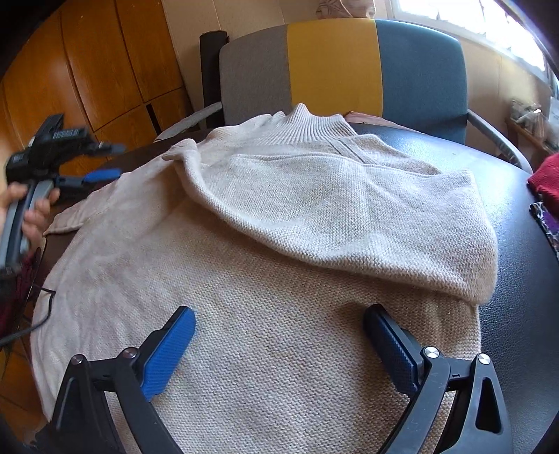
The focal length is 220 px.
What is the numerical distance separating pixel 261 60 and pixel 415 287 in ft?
3.397

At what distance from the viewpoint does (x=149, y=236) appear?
0.194 meters

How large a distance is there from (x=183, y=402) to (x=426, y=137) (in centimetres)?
45.6

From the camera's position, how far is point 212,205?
17.6 cm

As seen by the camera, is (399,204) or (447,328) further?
(399,204)

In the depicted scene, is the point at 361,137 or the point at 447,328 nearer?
the point at 447,328

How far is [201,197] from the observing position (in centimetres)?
18.7

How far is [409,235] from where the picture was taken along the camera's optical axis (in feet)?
0.413

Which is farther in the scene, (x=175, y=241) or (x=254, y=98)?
(x=254, y=98)

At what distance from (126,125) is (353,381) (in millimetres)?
1384

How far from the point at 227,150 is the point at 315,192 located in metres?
0.187

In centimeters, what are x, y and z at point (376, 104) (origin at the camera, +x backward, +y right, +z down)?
(-65.6, 38.3, -53.7)

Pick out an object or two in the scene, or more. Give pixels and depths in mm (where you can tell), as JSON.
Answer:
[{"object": "red cloth", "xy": [545, 178]}, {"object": "dark round table", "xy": [516, 251]}, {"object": "bright window", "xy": [471, 21]}, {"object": "thin black cable", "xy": [50, 307]}, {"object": "beige sweater", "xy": [265, 244], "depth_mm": 151}, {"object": "chair", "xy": [342, 66], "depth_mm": 607}]

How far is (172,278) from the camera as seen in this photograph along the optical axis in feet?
0.502

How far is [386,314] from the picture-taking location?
9.5 centimetres

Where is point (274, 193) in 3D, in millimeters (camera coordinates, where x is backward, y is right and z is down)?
(-190, -4, -43)

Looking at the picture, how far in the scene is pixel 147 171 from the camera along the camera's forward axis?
31.6cm

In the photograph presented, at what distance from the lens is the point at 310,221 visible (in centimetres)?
15.7
